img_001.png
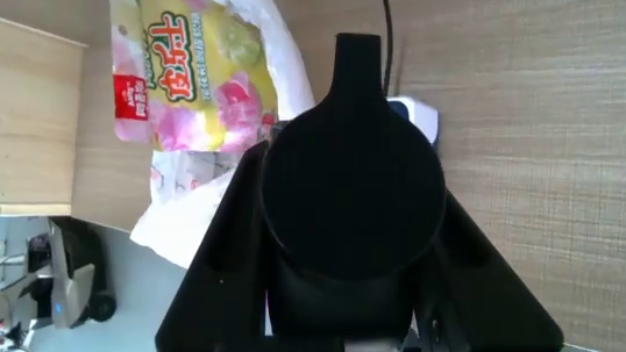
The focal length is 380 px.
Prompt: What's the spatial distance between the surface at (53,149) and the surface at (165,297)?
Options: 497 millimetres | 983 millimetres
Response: 983 millimetres

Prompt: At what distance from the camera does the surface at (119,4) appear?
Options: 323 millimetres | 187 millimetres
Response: 323 millimetres

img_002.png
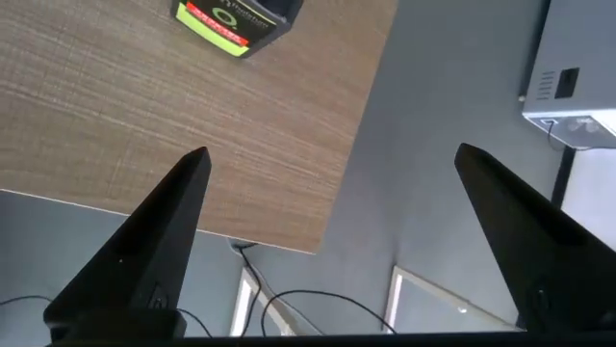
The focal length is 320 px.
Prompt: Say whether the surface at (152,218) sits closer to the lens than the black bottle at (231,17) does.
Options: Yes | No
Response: Yes

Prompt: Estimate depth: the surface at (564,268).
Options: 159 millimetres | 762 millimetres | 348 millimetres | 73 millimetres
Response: 73 millimetres

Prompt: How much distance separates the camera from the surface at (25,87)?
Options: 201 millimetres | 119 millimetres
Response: 201 millimetres

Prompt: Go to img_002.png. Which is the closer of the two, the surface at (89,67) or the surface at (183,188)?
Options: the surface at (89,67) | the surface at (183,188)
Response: the surface at (183,188)

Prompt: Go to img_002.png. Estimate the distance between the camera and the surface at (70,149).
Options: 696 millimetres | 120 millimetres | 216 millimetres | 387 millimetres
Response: 216 millimetres

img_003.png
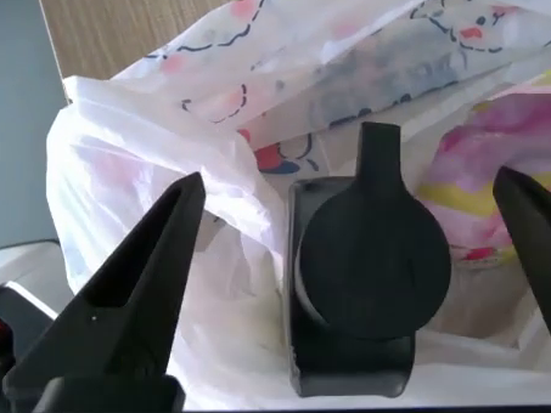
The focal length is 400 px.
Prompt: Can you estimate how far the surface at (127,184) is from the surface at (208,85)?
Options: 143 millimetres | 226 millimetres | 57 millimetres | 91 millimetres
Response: 57 millimetres

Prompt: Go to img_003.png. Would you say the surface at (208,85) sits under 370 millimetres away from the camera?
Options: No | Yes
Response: Yes

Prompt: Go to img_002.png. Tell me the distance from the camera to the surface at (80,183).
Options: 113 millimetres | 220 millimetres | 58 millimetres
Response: 220 millimetres

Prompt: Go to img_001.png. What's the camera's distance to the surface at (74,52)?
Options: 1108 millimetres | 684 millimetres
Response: 684 millimetres

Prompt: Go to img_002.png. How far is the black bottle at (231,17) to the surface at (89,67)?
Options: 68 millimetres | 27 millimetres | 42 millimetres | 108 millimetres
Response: 108 millimetres

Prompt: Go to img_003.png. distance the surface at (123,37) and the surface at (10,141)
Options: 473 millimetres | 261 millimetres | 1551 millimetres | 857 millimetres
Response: 857 millimetres

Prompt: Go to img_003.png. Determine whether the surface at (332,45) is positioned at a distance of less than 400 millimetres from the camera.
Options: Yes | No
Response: Yes

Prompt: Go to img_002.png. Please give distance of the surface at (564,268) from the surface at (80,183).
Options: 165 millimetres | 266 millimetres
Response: 266 millimetres

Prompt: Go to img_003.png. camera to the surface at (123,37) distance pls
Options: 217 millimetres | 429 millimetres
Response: 217 millimetres

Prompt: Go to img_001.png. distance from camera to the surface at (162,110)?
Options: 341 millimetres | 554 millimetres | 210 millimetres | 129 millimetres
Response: 341 millimetres

